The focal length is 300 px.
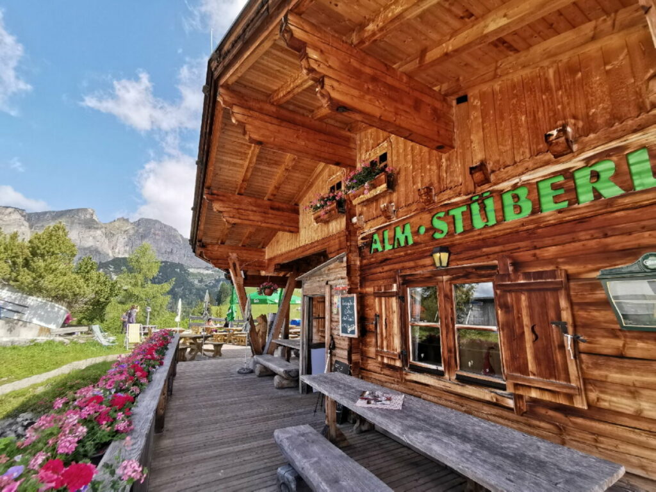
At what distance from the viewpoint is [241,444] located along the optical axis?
4523 mm

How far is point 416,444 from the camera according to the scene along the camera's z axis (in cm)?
246

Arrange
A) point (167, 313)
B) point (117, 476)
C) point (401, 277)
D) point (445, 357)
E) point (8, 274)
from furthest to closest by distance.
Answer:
point (167, 313) → point (8, 274) → point (401, 277) → point (445, 357) → point (117, 476)

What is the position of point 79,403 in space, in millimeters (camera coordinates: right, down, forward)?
(-2162, 1370, 2621)

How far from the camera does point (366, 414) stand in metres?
3.18

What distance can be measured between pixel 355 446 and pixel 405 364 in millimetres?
1392

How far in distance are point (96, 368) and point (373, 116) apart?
48.3 feet

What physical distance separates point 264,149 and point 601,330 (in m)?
6.93

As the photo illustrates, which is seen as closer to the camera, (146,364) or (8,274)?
(146,364)

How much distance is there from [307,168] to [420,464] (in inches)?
277

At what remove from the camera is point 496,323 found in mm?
3520

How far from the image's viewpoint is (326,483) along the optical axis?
8.52 feet

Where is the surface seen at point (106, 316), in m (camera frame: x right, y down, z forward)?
(-20.66, 6.61, 28.09)

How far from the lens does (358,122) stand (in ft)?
21.4

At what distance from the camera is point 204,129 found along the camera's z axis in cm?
635

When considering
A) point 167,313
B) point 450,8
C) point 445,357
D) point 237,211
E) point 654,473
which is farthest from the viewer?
point 167,313

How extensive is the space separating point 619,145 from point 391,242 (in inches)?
118

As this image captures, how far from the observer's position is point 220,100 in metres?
5.16

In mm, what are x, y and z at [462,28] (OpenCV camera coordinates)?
(1539, -2481, 3434)

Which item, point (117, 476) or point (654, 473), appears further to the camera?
point (654, 473)

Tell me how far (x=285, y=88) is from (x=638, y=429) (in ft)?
19.6

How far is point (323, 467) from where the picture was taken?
2875 mm

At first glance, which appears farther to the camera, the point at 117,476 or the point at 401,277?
the point at 401,277
